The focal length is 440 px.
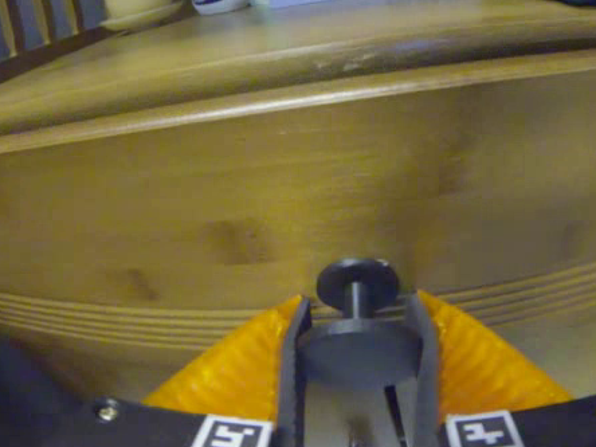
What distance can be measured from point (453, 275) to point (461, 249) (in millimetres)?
13

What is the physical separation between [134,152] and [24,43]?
11.06 inches

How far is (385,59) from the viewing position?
0.126 m

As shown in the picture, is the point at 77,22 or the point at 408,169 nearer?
the point at 408,169

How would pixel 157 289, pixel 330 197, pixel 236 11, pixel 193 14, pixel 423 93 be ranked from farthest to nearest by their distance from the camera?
pixel 193 14 > pixel 236 11 > pixel 157 289 > pixel 330 197 > pixel 423 93

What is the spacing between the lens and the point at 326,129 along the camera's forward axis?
0.121m

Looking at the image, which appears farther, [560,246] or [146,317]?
[146,317]

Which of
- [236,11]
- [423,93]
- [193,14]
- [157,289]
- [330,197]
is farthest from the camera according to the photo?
[193,14]

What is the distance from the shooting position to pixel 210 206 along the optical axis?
14.0 centimetres

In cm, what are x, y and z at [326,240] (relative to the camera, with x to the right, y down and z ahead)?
(0.9, 0.7, 14.1)

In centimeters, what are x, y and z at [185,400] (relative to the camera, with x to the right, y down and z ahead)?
(-2.7, 4.7, 9.1)

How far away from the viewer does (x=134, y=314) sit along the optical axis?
16.9 cm

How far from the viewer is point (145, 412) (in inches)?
3.02

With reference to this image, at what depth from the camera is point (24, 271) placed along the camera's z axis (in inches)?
6.72

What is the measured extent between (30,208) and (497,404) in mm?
169

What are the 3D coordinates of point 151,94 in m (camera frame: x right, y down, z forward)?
(-0.053, -0.049, 0.142)

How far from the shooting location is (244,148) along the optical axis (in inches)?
5.02

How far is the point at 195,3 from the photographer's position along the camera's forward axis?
353mm

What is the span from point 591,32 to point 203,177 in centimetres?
13.9

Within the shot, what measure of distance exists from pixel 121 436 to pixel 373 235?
0.101 m

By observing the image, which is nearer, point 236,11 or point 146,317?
point 146,317

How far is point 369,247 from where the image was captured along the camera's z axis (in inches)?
5.55

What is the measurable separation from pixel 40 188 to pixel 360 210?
117 millimetres
